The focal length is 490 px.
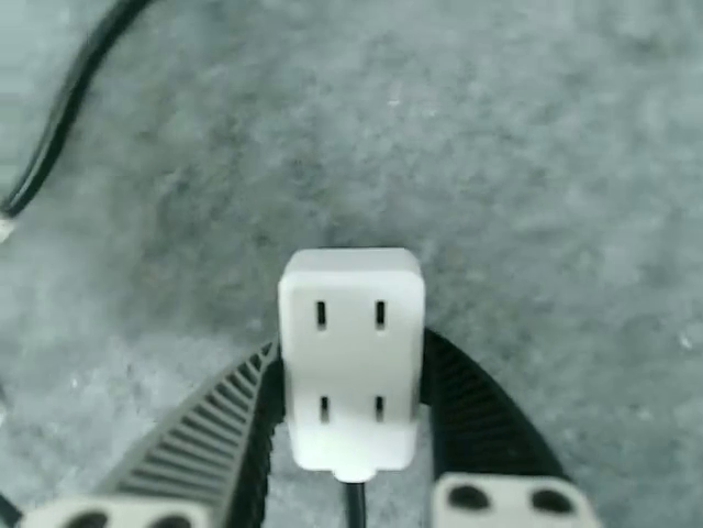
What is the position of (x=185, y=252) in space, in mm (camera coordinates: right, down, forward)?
(-40, -3, 123)

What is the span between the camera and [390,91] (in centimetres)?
10.8

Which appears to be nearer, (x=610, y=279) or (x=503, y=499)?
(x=503, y=499)

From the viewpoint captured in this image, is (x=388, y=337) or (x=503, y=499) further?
(x=388, y=337)

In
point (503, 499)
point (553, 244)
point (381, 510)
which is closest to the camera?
point (503, 499)

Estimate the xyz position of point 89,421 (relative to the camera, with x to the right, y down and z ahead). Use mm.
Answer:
(-73, 44, 140)

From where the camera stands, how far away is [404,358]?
0.340 feet

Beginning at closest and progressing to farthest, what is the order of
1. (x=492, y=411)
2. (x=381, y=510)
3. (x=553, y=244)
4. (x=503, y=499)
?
(x=503, y=499) → (x=492, y=411) → (x=553, y=244) → (x=381, y=510)

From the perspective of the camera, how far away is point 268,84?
109 millimetres

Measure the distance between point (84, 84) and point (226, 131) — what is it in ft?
0.109

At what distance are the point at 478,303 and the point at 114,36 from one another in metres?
0.102

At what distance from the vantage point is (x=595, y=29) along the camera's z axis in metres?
0.100

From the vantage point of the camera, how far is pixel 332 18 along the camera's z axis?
0.105 meters

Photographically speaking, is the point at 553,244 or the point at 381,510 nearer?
the point at 553,244

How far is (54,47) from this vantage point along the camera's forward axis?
11.2 cm

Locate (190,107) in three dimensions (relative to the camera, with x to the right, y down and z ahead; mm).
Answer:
(-36, -36, 112)

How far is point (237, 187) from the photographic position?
0.117 meters

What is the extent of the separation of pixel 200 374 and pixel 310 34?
88 mm

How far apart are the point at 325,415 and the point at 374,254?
3.7 centimetres

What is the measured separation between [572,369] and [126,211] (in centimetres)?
11.6

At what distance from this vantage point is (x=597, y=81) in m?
0.103

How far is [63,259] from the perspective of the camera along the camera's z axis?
126 millimetres

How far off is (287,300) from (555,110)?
69 mm
